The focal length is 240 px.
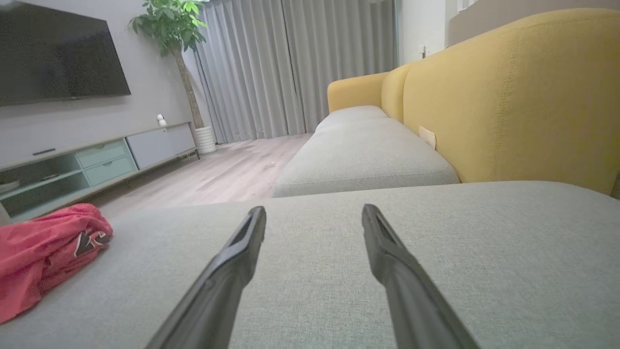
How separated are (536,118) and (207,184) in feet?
6.897

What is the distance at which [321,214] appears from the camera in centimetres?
40.4

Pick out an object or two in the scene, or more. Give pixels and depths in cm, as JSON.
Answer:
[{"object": "TV cabinet", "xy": [91, 160], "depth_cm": 186.6}, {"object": "garment", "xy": [44, 251], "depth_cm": 32.0}, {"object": "potted plant", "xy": [178, 33], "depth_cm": 290.2}]

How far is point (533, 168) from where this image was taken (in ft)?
1.736

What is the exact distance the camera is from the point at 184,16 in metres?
2.855

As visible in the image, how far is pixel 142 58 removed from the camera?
2.796 metres

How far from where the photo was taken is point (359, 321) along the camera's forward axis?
218mm

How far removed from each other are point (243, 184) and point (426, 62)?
4.772 feet

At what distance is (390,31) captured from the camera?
324.3 centimetres

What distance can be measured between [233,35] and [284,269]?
13.884 feet

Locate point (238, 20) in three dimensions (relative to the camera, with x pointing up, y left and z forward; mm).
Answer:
(2549, 1060, 3449)

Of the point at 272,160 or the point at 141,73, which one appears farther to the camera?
the point at 141,73

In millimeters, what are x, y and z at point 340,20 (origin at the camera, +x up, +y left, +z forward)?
(2414, -421, 3278)

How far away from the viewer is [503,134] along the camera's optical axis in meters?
0.528

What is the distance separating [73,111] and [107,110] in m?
0.346

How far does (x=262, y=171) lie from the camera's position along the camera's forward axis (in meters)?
2.166

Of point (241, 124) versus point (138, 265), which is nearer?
point (138, 265)

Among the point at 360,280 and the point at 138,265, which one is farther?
the point at 138,265
